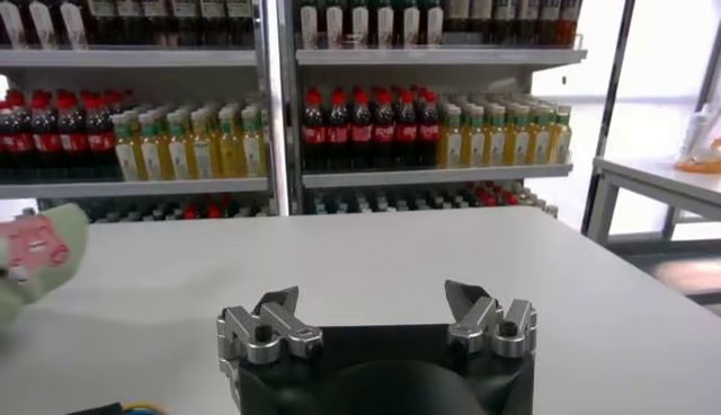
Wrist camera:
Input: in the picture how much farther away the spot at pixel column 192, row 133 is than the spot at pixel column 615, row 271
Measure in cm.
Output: It's 66.6 cm deeper.
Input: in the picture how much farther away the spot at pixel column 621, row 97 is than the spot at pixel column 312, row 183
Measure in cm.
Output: It's 67.2 cm deeper.
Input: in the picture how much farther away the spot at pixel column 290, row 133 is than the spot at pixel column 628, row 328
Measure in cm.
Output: It's 67.7 cm deeper.
